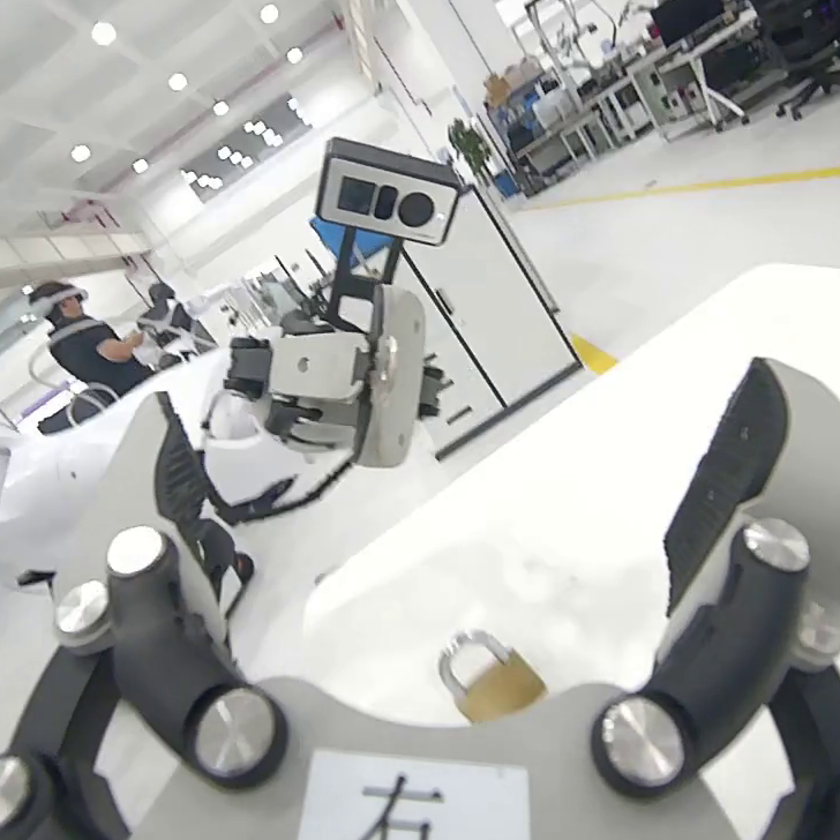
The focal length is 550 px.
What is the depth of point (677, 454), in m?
0.404
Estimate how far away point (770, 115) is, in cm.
385.1
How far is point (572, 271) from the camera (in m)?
3.651
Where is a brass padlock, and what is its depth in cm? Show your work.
Pixel: (507, 687)
Opposite edges: (454, 702), (516, 651)
Span in the image = sqrt((516 - 454)^2 + (702 - 651)^2) = 80 px
Physical span: about 4.5 cm
Depth = focal length * physical span / span in the image = 550 * 4.5 / 80 = 30.9 cm
